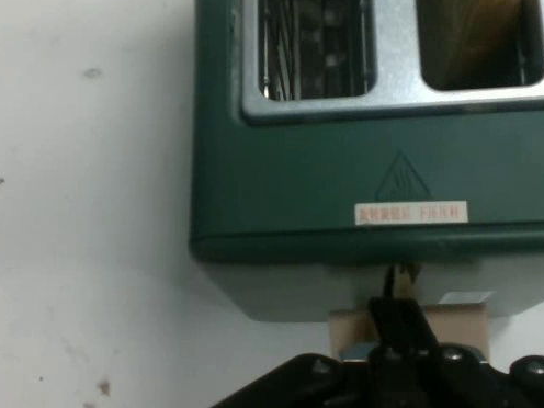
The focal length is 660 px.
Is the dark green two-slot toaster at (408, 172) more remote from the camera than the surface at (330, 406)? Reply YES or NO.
YES
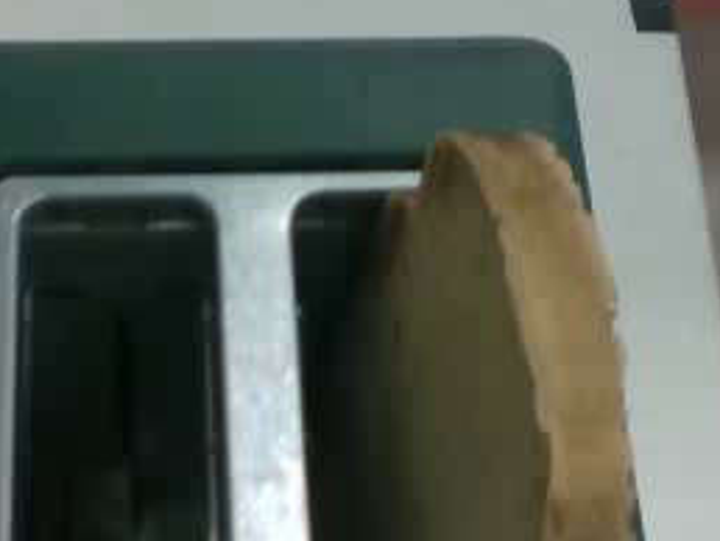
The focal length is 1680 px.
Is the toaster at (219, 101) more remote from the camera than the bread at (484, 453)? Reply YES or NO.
YES
